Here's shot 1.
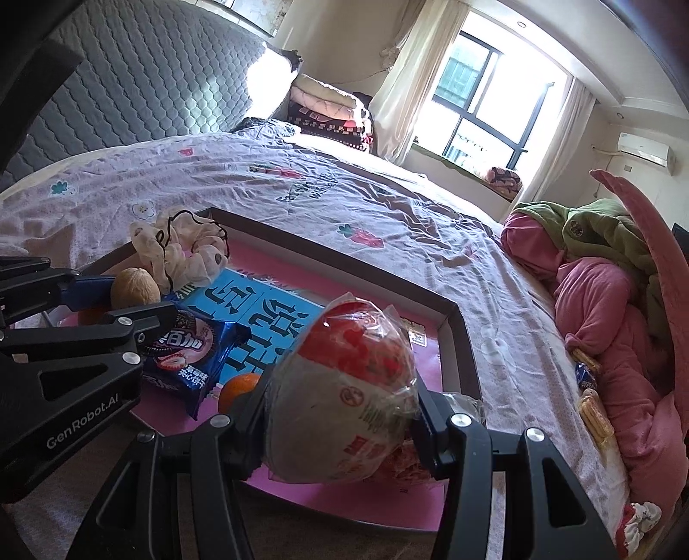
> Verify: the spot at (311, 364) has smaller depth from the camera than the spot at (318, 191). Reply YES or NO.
YES.
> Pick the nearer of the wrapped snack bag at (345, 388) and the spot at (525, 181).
The wrapped snack bag at (345, 388).
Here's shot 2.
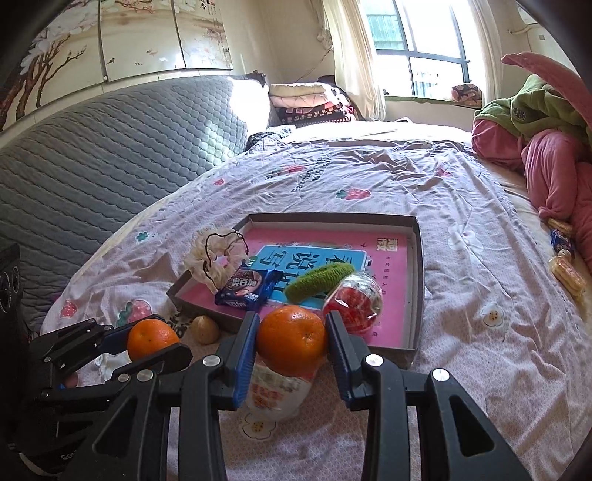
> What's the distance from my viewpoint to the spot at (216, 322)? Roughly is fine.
Approximately 24 centimeters.
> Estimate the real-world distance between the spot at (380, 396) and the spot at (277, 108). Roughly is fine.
Approximately 208 centimeters.
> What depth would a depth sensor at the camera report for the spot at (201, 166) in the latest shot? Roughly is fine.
Approximately 98 centimeters.
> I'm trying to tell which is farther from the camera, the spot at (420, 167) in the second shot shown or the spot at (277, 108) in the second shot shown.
The spot at (277, 108) in the second shot shown.
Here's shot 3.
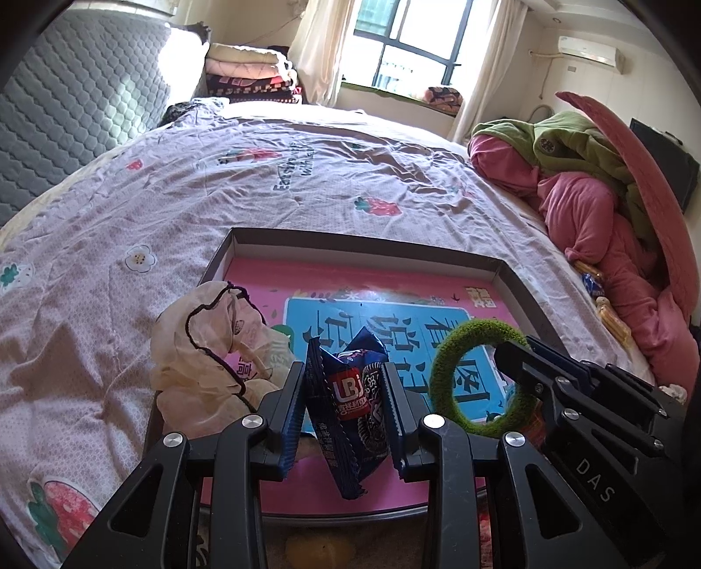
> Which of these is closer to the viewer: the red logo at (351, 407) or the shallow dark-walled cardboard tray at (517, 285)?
The red logo.
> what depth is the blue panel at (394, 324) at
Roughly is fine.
Approximately 22 centimeters.
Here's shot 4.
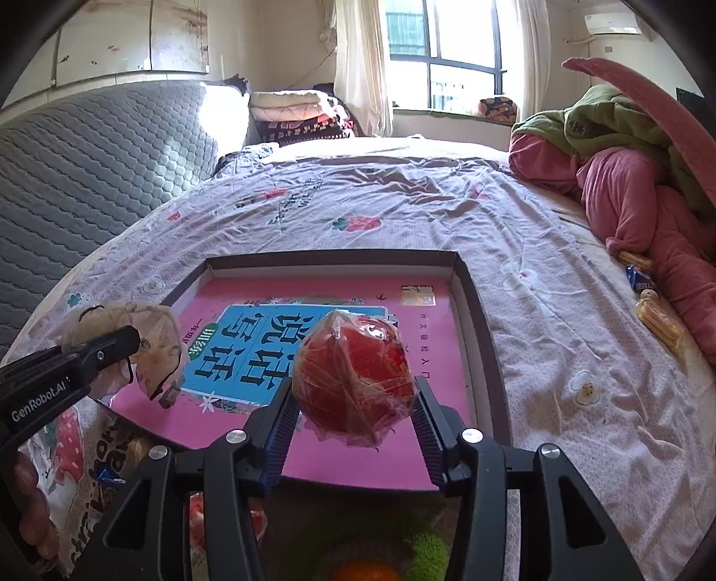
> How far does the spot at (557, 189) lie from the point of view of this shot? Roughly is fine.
Approximately 58 centimeters.
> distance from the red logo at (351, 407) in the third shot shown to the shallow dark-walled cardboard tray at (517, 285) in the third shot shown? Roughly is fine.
Approximately 25 centimeters.
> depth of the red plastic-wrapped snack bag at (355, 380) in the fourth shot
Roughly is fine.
Approximately 9 centimeters.
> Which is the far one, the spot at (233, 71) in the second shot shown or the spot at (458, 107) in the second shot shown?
The spot at (458, 107) in the second shot shown.
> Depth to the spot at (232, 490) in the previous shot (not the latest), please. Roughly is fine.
Approximately 5 centimeters.
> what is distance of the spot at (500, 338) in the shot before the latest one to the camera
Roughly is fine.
Approximately 14 centimeters.
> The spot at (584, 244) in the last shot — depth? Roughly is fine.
Approximately 36 centimeters.
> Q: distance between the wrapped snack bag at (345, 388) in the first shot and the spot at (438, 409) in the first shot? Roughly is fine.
Approximately 3 centimeters.
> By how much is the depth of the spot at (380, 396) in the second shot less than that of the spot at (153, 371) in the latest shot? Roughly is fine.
10 centimeters.
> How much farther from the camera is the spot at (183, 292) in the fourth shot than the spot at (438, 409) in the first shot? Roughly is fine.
19 centimeters.
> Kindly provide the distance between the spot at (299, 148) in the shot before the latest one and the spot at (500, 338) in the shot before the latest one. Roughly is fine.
Approximately 54 centimeters.
